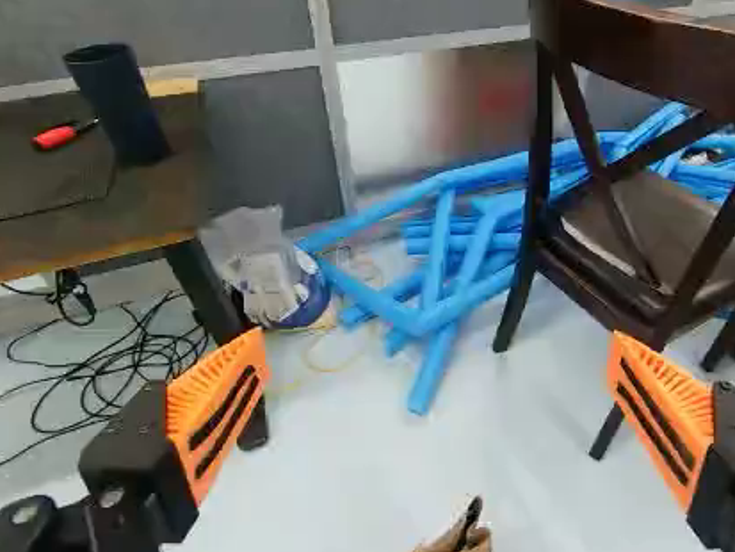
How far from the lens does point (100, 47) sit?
707 mm

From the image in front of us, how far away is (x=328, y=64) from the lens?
1137mm

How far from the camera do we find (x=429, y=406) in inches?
42.97

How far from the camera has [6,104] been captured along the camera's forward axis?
100.9cm

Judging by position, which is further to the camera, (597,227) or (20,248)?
(597,227)

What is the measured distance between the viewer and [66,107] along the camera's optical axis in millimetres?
962

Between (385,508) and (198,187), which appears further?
(385,508)

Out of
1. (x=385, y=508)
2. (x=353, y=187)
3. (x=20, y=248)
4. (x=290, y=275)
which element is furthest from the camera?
(x=353, y=187)

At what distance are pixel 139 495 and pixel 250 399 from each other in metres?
0.057

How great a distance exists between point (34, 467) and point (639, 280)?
1.375 m

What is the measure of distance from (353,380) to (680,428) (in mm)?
1095

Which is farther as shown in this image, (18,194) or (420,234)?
(420,234)

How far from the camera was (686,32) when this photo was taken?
358 mm

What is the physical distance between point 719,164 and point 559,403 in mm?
1011

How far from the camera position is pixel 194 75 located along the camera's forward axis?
109.3 cm

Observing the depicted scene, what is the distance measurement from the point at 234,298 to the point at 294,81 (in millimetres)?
660

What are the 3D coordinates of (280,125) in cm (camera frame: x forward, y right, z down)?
(121.6, -23.7, -42.1)

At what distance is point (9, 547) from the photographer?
11.0 centimetres

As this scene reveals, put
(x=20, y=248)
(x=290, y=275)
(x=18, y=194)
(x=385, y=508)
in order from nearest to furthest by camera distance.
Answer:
1. (x=20, y=248)
2. (x=18, y=194)
3. (x=385, y=508)
4. (x=290, y=275)

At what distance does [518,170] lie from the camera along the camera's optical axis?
1400 millimetres

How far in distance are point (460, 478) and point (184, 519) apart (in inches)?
37.39

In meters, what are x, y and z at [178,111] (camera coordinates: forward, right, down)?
(0.912, -0.375, -0.335)

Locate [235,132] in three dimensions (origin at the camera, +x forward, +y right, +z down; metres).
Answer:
(1.203, -0.350, -0.391)
